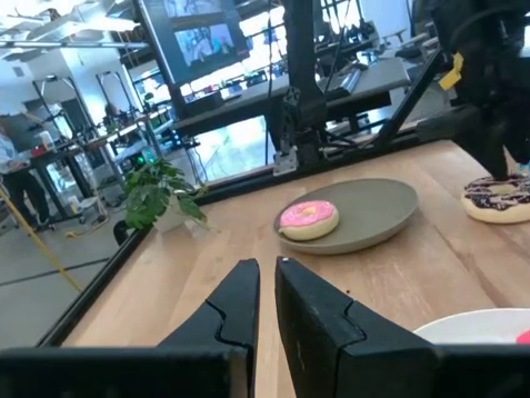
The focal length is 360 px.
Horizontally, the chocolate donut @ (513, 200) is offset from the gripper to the right.
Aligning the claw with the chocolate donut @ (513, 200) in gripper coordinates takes 28.9 centimetres to the right and 6.9 centimetres down.
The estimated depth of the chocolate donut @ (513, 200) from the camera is 37.5 centimetres.
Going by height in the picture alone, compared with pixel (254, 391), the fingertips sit higher.
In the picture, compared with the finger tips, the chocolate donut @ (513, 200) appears higher.
